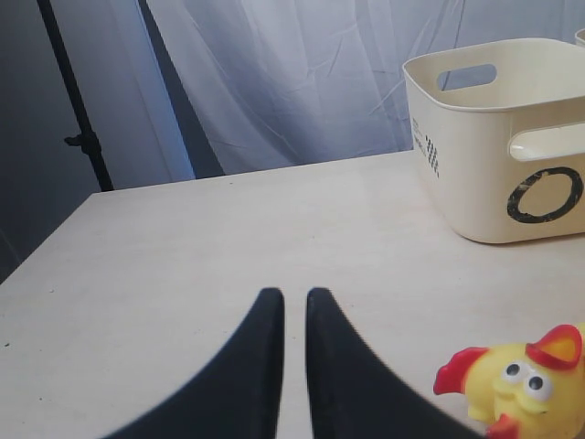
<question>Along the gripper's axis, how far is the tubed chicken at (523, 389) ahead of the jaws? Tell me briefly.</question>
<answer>Something like 82 millimetres.</answer>
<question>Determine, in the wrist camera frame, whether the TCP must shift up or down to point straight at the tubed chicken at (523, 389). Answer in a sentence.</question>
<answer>Shift down.</answer>
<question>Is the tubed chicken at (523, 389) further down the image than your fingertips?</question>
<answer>Yes.</answer>
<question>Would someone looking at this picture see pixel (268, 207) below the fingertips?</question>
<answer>No.</answer>
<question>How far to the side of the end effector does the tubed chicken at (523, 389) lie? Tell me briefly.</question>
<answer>Maybe 116 millimetres right.</answer>
